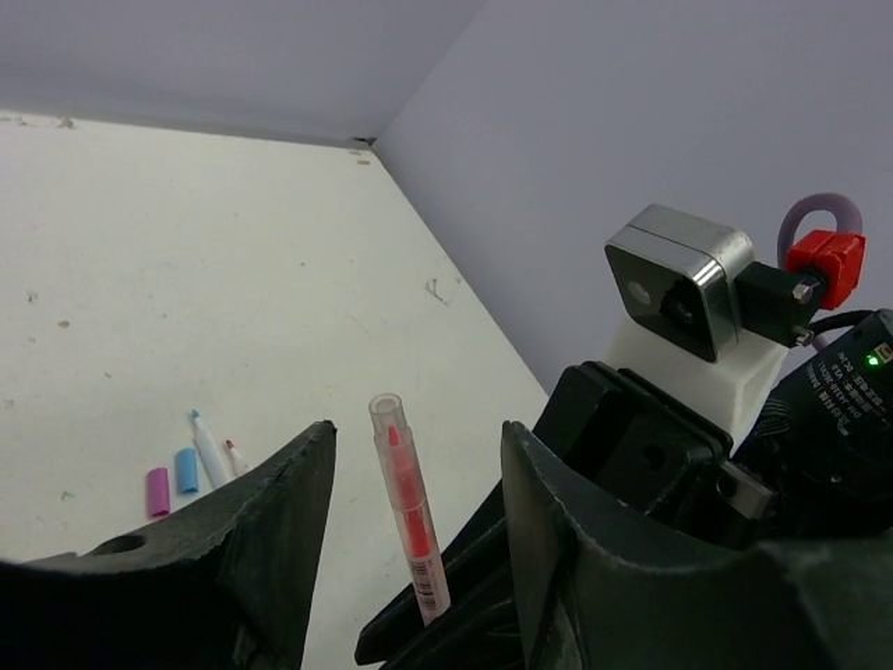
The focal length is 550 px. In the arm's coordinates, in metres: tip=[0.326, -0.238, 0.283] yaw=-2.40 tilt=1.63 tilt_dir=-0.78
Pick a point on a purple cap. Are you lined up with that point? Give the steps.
Purple cap: at (156, 492)
Where the gripper would land, going straight down: (126, 665)
Gap right in the image ≈ -0.021 m (measured in the arm's xy plane; from this camera angle, the point appears right of the landing spot)
Gap up in the image ≈ 0.095 m
Image right, in the arm's axes = (cos(yaw), sin(yaw)) = (cos(-2.40), sin(-2.40)) = (-0.737, -0.675)
Image up, in the arm's axes = (-sin(yaw), cos(yaw)) = (0.675, -0.737)
Move = gap right * image right + gap up * image up = -0.021 * (-0.737, -0.675) + 0.095 * (0.675, -0.737) = (0.080, -0.056) m
Target = tip + move = (0.326, -0.238) + (0.080, -0.056) = (0.406, -0.294) m
Distance to move = sqrt(0.080^2 + (-0.056)^2) = 0.098 m
Lined up (within 0.02 m)? 0.098 >= 0.02, so no
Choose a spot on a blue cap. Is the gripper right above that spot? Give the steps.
Blue cap: at (187, 469)
Where the gripper would land, going straight down: (126, 665)
Gap right in the image ≈ -0.009 m (measured in the arm's xy plane; from this camera angle, the point appears right of the landing spot)
Gap up in the image ≈ 0.118 m
Image right, in the arm's axes = (cos(yaw), sin(yaw)) = (cos(-2.40), sin(-2.40)) = (-0.737, -0.675)
Image up, in the arm's axes = (-sin(yaw), cos(yaw)) = (0.675, -0.737)
Move = gap right * image right + gap up * image up = -0.009 * (-0.737, -0.675) + 0.118 * (0.675, -0.737) = (0.086, -0.081) m
Target = tip + move = (0.326, -0.238) + (0.086, -0.081) = (0.412, -0.319) m
Distance to move = sqrt(0.086^2 + (-0.081)^2) = 0.118 m
Lined up (within 0.02 m)? 0.118 >= 0.02, so no
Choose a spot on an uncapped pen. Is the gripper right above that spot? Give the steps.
Uncapped pen: at (209, 447)
Where the gripper would land, going straight down: (126, 665)
Gap right in the image ≈ 0.000 m
Gap up in the image ≈ 0.139 m
Image right, in the arm's axes = (cos(yaw), sin(yaw)) = (cos(-2.40), sin(-2.40)) = (-0.737, -0.675)
Image up, in the arm's axes = (-sin(yaw), cos(yaw)) = (0.675, -0.737)
Move = gap right * image right + gap up * image up = 0.000 * (-0.737, -0.675) + 0.139 * (0.675, -0.737) = (0.094, -0.102) m
Target = tip + move = (0.326, -0.238) + (0.094, -0.102) = (0.420, -0.340) m
Distance to move = sqrt(0.094^2 + (-0.102)^2) = 0.139 m
Lined up (within 0.02 m)? 0.139 >= 0.02, so no
